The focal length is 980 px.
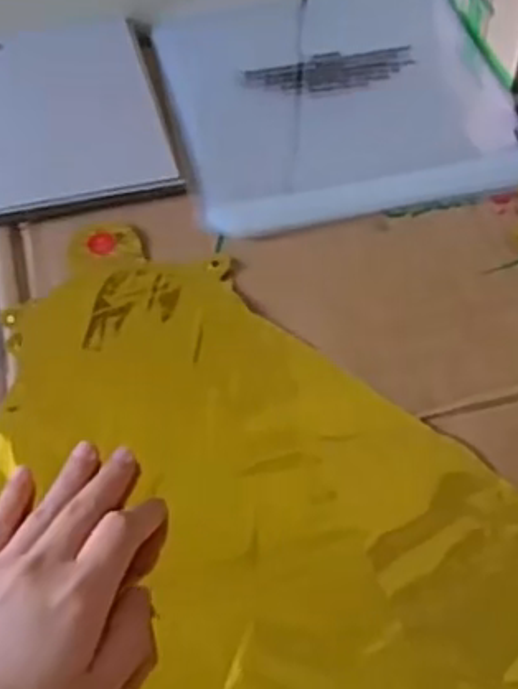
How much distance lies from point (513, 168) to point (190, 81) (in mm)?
212

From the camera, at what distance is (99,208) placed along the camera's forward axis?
1.855 ft

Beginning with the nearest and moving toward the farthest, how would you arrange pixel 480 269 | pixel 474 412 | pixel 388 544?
pixel 388 544
pixel 474 412
pixel 480 269

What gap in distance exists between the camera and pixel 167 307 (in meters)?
0.519

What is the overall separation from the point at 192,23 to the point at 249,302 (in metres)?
0.261

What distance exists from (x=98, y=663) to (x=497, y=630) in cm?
16.7

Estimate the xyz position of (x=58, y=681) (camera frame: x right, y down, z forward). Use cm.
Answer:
(-7.5, 12.6, 37.4)

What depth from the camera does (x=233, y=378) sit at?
491 millimetres

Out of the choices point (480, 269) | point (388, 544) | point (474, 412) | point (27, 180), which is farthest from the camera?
point (27, 180)

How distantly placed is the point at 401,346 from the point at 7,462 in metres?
0.207

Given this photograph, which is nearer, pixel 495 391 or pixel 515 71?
pixel 495 391

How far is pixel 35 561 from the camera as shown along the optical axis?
15.78 inches

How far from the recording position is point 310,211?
1.895ft

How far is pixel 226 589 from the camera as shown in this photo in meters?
0.431

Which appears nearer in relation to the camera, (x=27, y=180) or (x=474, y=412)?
(x=474, y=412)

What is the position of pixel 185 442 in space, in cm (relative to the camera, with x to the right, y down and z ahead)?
(-3.5, 4.7, 47.2)

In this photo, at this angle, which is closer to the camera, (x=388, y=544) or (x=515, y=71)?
(x=388, y=544)

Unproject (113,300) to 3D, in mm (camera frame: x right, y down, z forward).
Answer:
(-78, -24, 522)

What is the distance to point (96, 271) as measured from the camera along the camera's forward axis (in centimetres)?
53.5

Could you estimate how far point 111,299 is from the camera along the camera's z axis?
523mm

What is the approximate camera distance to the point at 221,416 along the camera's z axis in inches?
18.88

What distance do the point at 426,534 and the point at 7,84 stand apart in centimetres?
39.9

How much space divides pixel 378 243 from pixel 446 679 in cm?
24.6
